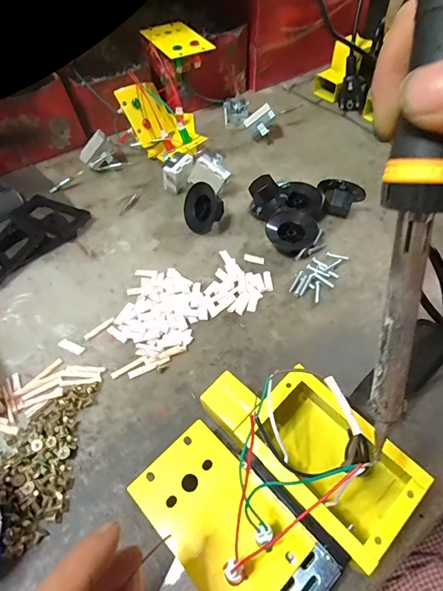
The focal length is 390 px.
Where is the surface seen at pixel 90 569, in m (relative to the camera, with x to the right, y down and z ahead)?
(-0.043, 0.089, 0.126)

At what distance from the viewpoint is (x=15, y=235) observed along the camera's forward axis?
0.382 meters

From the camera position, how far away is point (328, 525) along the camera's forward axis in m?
0.204

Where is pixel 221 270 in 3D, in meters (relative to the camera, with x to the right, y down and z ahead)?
(0.000, -0.023, 0.361)

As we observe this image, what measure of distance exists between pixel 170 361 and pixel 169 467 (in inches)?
3.43

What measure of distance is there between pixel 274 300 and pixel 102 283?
16.0 centimetres

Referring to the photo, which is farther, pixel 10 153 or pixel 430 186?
pixel 10 153

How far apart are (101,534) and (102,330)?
0.669 ft

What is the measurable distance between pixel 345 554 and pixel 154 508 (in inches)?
4.16

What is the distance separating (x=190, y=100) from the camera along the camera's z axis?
1.725 ft

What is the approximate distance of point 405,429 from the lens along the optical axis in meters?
0.271

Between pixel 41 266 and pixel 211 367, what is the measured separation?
197mm

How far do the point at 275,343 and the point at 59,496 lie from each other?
0.612 ft

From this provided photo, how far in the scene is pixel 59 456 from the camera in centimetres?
26.1

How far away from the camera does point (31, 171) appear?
0.463 m

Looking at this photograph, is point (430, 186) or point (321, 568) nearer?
point (430, 186)

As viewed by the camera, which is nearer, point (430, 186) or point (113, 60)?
point (430, 186)

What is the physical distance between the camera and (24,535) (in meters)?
0.235

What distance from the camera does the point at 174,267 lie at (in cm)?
36.7

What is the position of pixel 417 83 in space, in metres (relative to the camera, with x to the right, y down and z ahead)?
(0.058, -0.063, 0.115)

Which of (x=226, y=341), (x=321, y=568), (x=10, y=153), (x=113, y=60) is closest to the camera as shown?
(x=321, y=568)

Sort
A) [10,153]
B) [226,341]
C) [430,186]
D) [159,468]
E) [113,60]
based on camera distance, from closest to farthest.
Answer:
[430,186]
[159,468]
[226,341]
[10,153]
[113,60]

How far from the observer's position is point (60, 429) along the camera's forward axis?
0.894 ft
